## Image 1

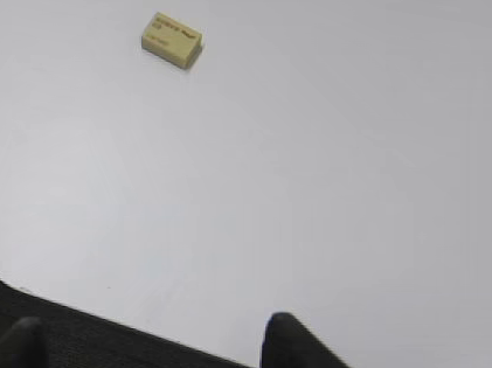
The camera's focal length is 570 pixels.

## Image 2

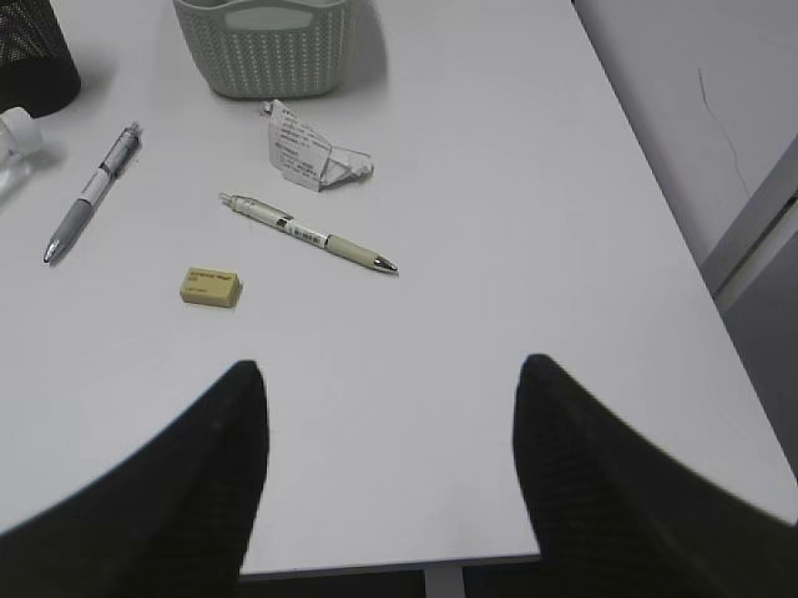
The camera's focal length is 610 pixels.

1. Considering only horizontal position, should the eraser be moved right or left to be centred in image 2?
right
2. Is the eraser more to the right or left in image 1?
left
